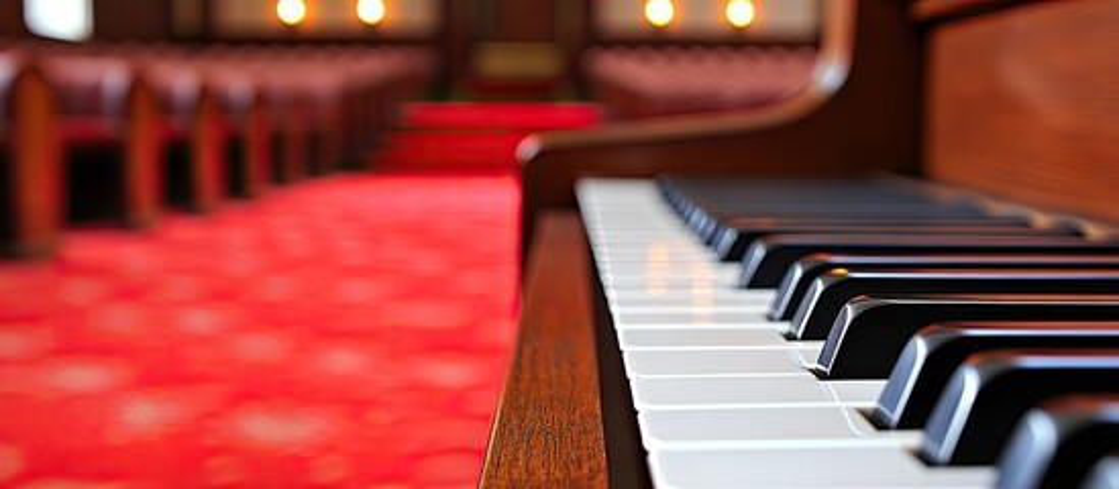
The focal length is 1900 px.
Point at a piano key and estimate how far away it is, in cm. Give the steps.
Position in the image: (749, 225)
Endpoints: (700, 237), (1075, 229)
Span in the image = sqrt((1075 - 700)**2 + (237 - 229)**2) = 375 px
Actual span ~ 9.5 cm
Distance = focal length * actual span / span in the image = 1900 * 9.5 / 375 = 48.1 cm
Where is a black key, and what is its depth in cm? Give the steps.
Position in the image: (881, 227)
Endpoints: (718, 239), (1077, 231)
Span in the image = sqrt((1077 - 718)**2 + (239 - 231)**2) = 359 px
Actual span ~ 9.0 cm
Distance = focal length * actual span / span in the image = 1900 * 9.0 / 359 = 47.6 cm
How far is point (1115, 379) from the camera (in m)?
0.41
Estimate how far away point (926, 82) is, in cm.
56.2
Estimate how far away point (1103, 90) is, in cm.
49.5
